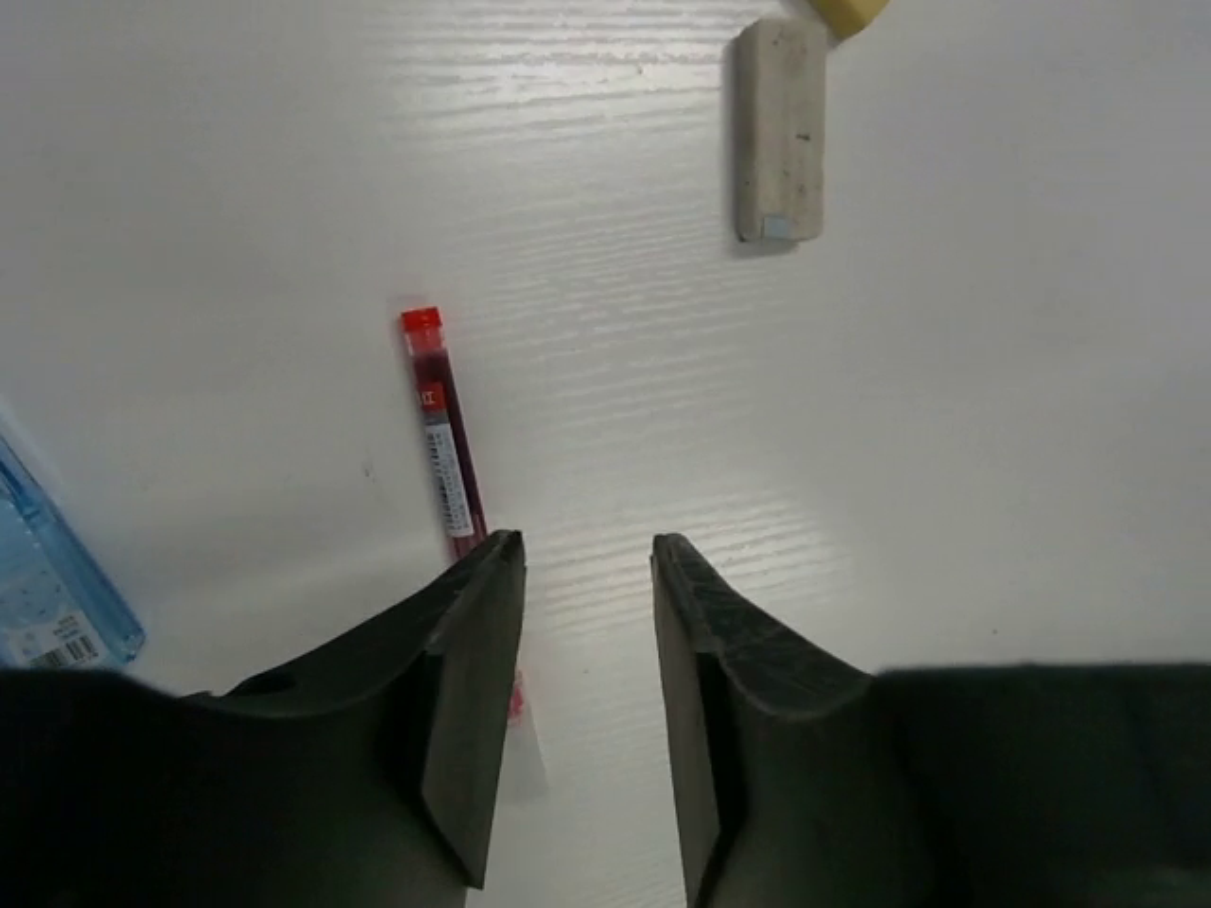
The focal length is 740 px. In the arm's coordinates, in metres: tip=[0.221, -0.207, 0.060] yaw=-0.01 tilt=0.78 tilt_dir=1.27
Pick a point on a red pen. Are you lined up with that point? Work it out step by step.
Red pen: pixel (464, 521)
Going straight down, the gripper lands at: (535, 495)
Error right in the image: about -0.020 m
Error up in the image: about -0.004 m
Image right, in the arm's axes = (cos(yaw), sin(yaw)) = (cos(-0.01), sin(-0.01)) = (1.000, -0.010)
Image up, in the arm's axes = (-sin(yaw), cos(yaw)) = (0.010, 1.000)
Move = error right * image right + error up * image up = -0.020 * (1.000, -0.010) + (-0.004) * (0.010, 1.000) = (-0.020, -0.004) m
Goal = tip + move = (0.221, -0.207) + (-0.020, -0.004) = (0.201, -0.211) m
Length of the move = sqrt((-0.020)^2 + (-0.004)^2) = 0.02040 m
Lined up (within 0.02 m)? 0.02040 >= 0.02, so no
